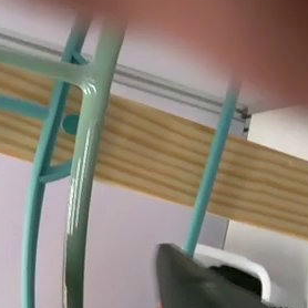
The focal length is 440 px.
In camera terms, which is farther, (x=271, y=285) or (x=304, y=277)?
(x=304, y=277)

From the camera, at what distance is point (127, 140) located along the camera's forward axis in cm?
23.5

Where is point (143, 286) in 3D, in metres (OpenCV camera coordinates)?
(-0.023, 0.279, 0.908)

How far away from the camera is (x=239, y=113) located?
999mm

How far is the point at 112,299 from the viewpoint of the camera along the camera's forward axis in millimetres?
878

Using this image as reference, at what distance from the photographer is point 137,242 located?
90.7 cm

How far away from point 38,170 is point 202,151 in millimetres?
97

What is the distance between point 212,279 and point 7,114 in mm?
140

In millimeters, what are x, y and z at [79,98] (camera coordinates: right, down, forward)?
(-39, -28, 222)

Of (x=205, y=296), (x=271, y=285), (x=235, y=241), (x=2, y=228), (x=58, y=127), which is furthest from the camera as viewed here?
(x=235, y=241)

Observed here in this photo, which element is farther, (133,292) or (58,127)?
(133,292)

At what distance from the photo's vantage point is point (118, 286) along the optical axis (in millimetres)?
886

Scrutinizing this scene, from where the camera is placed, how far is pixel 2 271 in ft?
2.59

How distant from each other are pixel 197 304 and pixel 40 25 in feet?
2.44

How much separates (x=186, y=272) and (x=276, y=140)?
0.77 m

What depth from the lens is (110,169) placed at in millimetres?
231

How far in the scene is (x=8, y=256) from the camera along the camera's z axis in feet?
2.61

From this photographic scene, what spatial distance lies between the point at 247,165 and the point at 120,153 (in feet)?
0.25

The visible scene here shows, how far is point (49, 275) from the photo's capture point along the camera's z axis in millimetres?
828

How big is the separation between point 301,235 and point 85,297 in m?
0.67

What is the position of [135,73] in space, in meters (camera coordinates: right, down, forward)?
(-0.040, -0.159, 0.892)

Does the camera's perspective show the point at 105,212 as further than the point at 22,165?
Yes

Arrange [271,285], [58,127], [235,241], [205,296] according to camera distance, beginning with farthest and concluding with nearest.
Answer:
1. [235,241]
2. [271,285]
3. [58,127]
4. [205,296]
